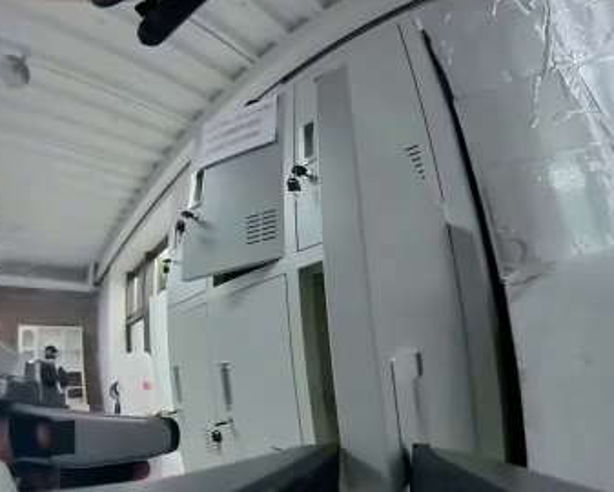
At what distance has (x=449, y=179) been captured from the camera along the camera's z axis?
1.107 feet

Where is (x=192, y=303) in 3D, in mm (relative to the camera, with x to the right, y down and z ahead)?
(-320, 147, 754)

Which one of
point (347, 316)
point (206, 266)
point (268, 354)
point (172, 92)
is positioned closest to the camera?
point (347, 316)

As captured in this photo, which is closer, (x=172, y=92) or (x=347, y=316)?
(x=347, y=316)

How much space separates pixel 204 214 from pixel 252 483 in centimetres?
63.8

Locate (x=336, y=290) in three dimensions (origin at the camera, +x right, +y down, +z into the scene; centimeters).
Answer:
(1.1, 1.7, 10.8)

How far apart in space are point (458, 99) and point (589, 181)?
0.269 metres

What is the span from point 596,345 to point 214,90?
2.264 m

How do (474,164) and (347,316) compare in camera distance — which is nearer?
(347,316)

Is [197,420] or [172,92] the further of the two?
[172,92]

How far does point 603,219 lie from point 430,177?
0.251m

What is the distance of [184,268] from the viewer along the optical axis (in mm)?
618

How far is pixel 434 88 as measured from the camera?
38.9cm

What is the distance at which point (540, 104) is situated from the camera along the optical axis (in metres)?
0.331

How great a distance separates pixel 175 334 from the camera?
0.808 m

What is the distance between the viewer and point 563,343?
0.163 metres

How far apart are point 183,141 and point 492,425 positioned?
2486mm

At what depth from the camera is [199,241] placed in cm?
62.3

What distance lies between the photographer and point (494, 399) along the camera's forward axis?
22.6 centimetres

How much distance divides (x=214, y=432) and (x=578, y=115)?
0.900 m

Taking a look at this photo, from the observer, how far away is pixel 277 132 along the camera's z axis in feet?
2.086

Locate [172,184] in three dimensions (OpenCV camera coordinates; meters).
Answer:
(-1.175, -0.549, 2.444)

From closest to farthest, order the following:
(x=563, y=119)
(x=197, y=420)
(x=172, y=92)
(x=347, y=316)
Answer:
(x=347, y=316) → (x=563, y=119) → (x=197, y=420) → (x=172, y=92)
